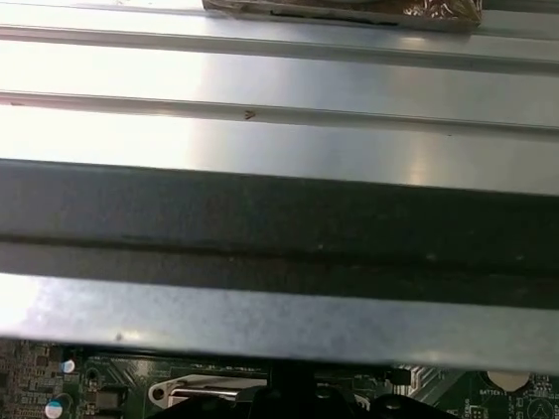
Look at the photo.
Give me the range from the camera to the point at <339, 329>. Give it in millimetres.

42 millimetres

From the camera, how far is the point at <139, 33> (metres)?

0.227 metres

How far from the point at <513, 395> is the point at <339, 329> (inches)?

7.6 inches

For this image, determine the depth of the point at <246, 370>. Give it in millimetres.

181 millimetres

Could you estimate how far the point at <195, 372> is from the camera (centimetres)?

18.0 centimetres

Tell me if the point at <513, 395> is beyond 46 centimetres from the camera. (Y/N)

N

